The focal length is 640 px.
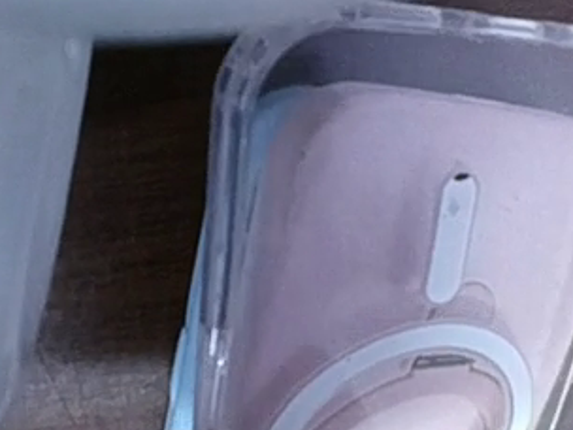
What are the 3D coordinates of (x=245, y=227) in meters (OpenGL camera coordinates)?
(-0.007, -0.002, -0.108)

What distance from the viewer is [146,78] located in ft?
0.343

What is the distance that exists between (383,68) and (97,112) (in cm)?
4.9

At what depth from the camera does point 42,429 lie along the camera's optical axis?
125 mm

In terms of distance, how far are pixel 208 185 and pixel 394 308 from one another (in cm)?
3.9

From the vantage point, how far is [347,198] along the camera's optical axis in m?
0.107

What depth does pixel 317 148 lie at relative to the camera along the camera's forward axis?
0.105 meters

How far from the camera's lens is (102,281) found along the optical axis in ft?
0.381

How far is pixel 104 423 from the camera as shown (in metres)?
0.128

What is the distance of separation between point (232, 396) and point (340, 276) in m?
0.028

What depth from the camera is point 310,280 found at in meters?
0.107

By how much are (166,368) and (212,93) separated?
0.056 meters

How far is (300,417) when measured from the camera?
111mm

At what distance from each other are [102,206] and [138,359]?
0.033 metres

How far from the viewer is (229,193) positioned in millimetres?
108

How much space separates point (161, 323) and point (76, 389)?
24 millimetres

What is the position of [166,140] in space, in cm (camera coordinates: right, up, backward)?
(-2.1, 1.3, -10.9)

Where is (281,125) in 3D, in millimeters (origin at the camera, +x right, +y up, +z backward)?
(-1, 15, -105)
